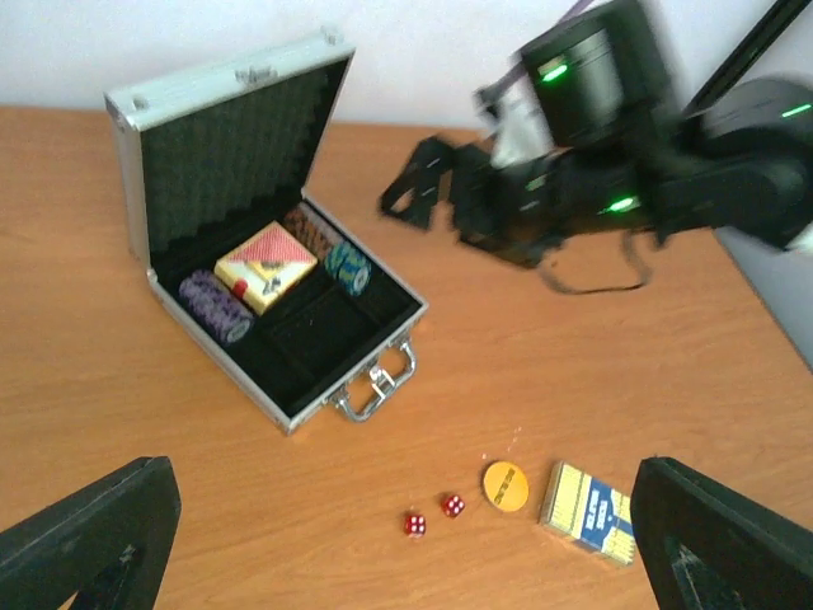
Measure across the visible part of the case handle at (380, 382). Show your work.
True size ≈ 3.4 cm
Endpoints: (370, 369), (390, 395)
Apparent size = sqrt((390 - 370)^2 + (395 - 369)^2) = 33 px
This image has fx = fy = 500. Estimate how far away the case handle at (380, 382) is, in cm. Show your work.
Distance = focal length * true size / apparent size = 500 * 3.4 / 33 = 51.5 cm
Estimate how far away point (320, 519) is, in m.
0.436
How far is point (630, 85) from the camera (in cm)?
25.6
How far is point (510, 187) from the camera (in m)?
0.343
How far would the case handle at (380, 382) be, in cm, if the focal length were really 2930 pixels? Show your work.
Distance = focal length * true size / apparent size = 2930 * 3.4 / 33 = 301.9 cm
